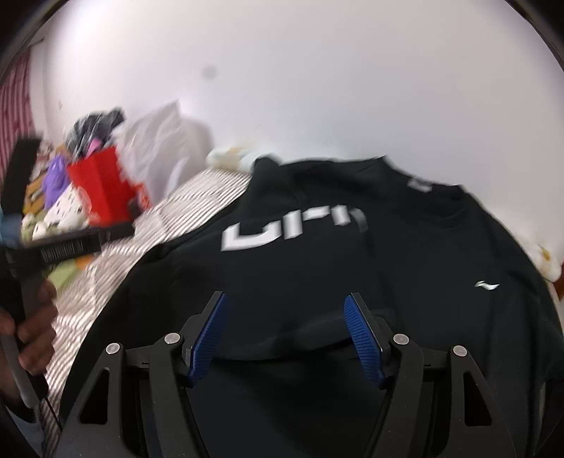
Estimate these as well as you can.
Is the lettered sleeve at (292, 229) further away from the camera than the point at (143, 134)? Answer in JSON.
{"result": false}
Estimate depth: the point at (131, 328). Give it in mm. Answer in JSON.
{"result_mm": 156}
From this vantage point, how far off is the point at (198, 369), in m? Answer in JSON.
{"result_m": 0.064}
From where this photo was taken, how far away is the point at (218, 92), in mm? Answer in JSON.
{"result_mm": 384}
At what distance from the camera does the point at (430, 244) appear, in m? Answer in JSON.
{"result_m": 0.266}
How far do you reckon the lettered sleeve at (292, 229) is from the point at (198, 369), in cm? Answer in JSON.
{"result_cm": 19.1}
